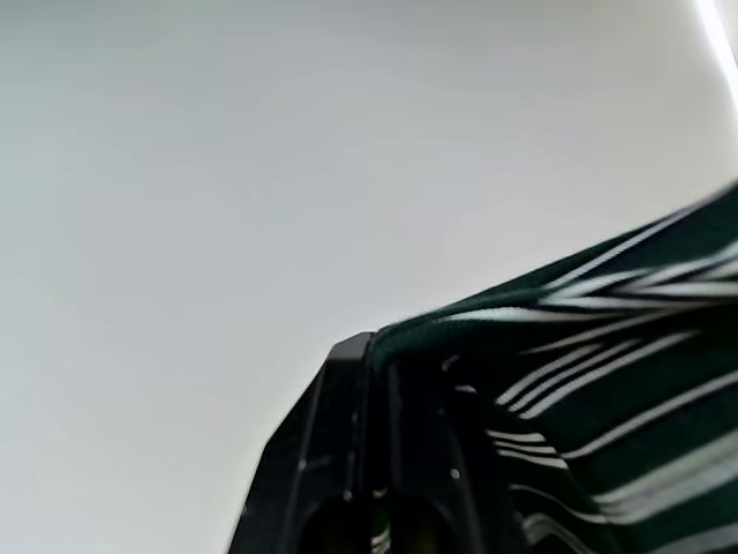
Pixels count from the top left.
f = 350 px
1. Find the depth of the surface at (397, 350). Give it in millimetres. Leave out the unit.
75
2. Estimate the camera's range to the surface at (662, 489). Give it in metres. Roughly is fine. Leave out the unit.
0.11
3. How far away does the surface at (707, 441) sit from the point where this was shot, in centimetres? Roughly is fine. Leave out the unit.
10
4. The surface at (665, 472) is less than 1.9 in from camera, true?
No.
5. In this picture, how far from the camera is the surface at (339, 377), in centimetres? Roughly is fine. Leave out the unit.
7
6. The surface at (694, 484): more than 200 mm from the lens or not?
No.
